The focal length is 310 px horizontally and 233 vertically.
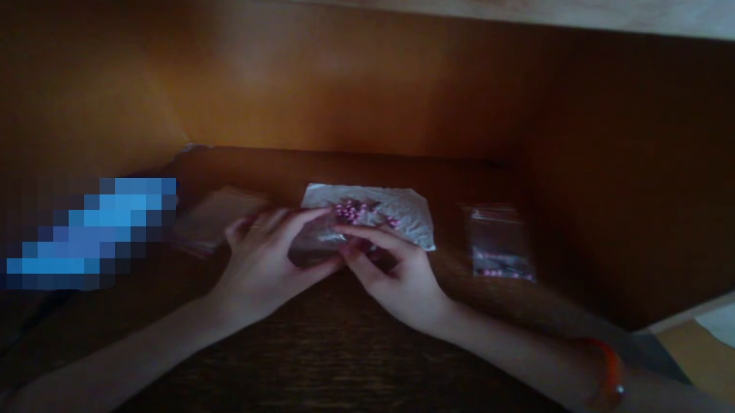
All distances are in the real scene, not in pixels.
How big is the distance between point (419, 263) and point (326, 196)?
0.212 metres

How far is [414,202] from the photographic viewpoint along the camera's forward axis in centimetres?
44.0

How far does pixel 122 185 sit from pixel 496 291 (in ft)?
1.430

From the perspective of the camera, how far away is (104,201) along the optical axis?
0.352 metres

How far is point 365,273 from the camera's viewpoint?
0.902 feet

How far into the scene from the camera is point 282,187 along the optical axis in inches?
17.89

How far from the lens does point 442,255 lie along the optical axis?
0.377m

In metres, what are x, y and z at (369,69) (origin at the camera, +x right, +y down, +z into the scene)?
(0.002, -0.263, 0.409)

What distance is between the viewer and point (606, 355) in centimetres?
23.8

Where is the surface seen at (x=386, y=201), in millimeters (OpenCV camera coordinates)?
(27, -12, 437)

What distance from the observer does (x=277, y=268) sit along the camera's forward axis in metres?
0.275

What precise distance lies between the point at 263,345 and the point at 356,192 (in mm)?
247

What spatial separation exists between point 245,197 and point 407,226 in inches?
8.36

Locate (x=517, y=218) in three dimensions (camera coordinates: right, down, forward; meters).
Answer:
(0.191, 0.020, 0.391)

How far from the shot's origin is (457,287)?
1.117 feet

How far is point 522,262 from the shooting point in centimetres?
35.4
